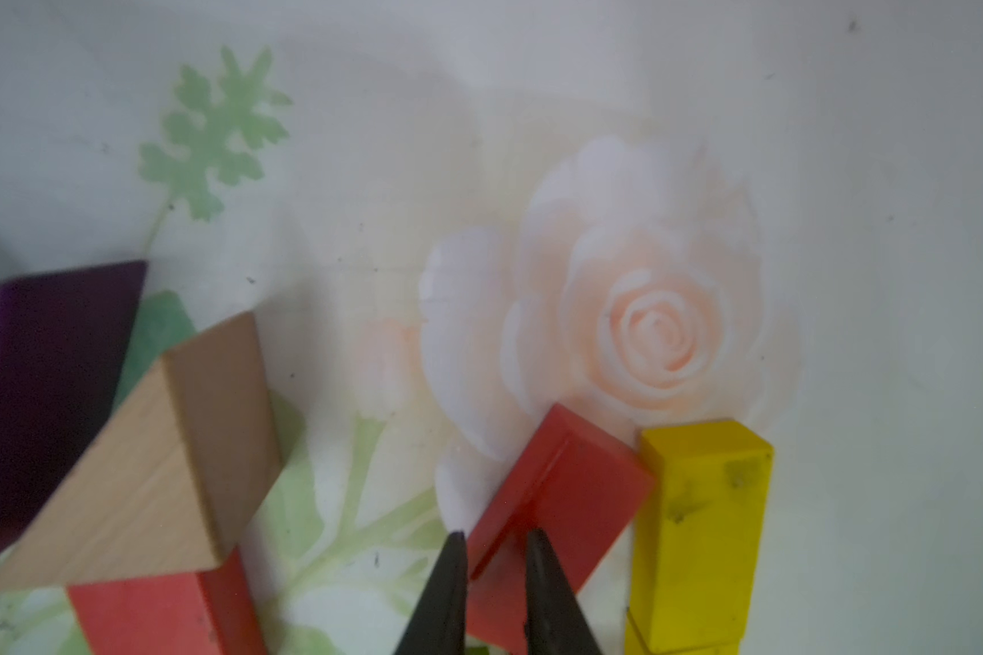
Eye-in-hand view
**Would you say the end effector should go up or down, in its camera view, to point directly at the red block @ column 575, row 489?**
up

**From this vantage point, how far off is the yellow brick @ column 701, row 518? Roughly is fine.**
10 centimeters

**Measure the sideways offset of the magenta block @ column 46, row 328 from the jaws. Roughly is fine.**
left: 8 centimeters

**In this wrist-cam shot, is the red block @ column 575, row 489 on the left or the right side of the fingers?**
right

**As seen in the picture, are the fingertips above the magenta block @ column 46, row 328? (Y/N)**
N

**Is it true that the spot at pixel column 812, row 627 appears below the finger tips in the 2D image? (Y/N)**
Y

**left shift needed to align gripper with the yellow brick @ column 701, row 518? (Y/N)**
N

